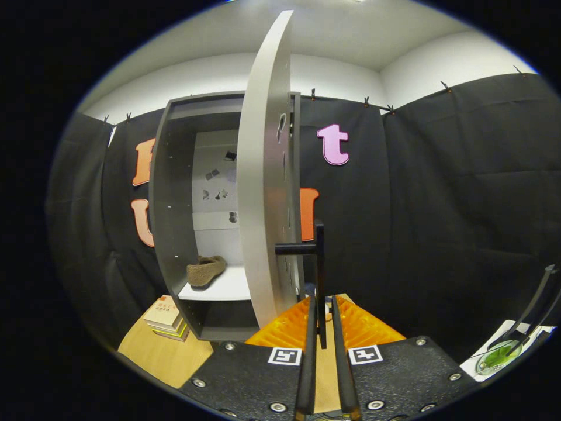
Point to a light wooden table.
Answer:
(169, 357)

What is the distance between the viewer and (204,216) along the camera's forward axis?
24.4 cm

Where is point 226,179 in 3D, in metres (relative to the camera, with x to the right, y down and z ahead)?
(-0.074, -0.048, 0.250)

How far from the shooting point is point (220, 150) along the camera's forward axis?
0.805 ft

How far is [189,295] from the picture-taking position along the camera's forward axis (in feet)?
0.521

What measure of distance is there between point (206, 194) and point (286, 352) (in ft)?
0.757

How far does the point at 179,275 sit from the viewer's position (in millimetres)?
176

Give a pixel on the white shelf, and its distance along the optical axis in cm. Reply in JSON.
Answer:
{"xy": [221, 287], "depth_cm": 18.1}

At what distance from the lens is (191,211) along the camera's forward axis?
0.239 metres

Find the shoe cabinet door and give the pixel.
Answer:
(265, 175)

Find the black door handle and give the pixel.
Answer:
[319, 275]

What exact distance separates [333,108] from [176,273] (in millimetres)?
459

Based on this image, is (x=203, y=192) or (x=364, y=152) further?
(x=364, y=152)

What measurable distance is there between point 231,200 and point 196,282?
0.418 ft

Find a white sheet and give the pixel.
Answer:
(502, 351)

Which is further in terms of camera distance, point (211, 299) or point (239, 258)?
point (239, 258)

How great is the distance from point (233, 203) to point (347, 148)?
0.279 m

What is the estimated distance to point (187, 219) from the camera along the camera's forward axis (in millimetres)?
224

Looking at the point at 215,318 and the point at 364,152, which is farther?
the point at 364,152

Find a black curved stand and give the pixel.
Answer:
(549,292)

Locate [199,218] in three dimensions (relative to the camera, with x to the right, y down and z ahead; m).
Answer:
(-0.110, 0.012, 0.243)

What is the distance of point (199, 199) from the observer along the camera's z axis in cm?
24.3

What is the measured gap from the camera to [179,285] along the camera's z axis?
169 millimetres
